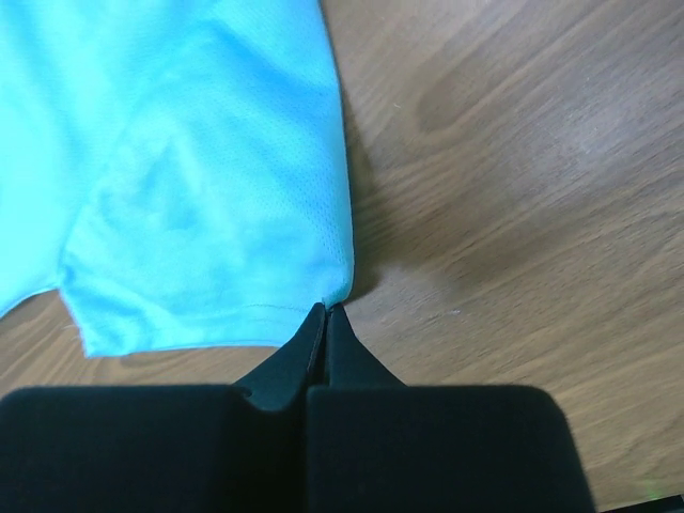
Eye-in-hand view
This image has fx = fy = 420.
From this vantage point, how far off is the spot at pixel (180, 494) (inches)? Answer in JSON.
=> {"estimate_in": 1}
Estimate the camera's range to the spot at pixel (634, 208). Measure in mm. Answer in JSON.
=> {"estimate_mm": 137}
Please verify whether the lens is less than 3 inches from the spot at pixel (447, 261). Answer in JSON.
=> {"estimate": false}
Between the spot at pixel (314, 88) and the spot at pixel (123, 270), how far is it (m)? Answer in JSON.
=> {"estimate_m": 0.12}
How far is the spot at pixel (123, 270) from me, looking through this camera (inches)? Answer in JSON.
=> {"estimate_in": 8}
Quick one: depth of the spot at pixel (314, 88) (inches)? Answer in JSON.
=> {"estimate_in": 6}
